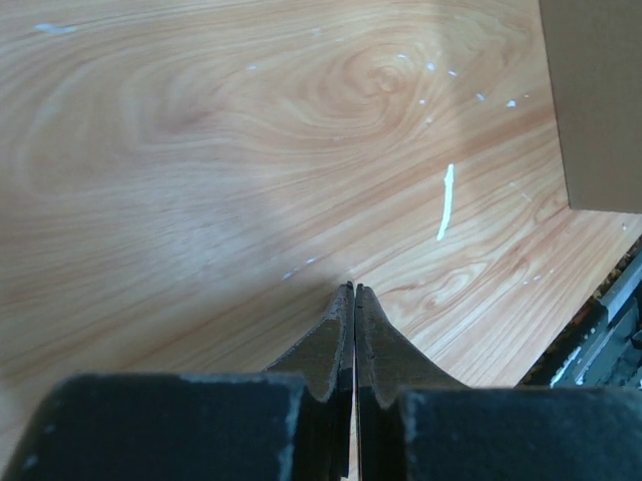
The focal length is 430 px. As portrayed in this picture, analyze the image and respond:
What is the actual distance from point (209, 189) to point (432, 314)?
0.107m

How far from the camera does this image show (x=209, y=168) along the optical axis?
12.7 cm

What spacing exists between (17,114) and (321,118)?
83 millimetres

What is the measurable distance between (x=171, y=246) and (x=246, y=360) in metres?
0.041

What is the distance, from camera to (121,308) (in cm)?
11.5

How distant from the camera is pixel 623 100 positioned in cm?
20.3

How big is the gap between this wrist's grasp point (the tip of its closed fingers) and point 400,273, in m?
0.030

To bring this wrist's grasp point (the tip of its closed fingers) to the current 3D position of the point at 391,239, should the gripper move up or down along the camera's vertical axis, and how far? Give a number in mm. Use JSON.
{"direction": "up", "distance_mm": 19}

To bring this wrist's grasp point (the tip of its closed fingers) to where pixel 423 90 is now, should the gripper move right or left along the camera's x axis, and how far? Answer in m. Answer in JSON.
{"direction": "right", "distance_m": 0.030}

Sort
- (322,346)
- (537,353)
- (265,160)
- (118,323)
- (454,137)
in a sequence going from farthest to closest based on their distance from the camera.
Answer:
(537,353) > (454,137) > (265,160) > (118,323) > (322,346)

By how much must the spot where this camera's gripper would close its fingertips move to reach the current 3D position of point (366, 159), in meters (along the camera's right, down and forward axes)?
(0.005, -0.049, 0.011)

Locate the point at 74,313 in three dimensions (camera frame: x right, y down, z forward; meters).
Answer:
(-0.059, 0.018, 0.109)

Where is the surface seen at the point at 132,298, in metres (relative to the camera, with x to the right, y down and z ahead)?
(-0.048, 0.015, 0.116)

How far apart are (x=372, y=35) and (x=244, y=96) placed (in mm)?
60

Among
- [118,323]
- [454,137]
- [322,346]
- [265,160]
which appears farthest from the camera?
[454,137]

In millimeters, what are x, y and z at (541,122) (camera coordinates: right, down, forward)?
(121, -65, 228)

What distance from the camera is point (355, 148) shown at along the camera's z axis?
15.6 centimetres

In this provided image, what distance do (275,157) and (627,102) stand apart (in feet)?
0.604

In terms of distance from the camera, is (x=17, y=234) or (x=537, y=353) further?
(x=537, y=353)

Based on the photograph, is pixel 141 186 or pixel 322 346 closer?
pixel 322 346

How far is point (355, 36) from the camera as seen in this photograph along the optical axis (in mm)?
155

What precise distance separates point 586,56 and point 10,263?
0.253 meters

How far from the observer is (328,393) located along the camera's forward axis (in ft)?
0.216

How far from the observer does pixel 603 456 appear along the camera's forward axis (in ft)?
0.095

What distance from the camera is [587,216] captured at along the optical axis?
26.3 centimetres

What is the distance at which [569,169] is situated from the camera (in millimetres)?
242

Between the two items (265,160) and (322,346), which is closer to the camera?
(322,346)
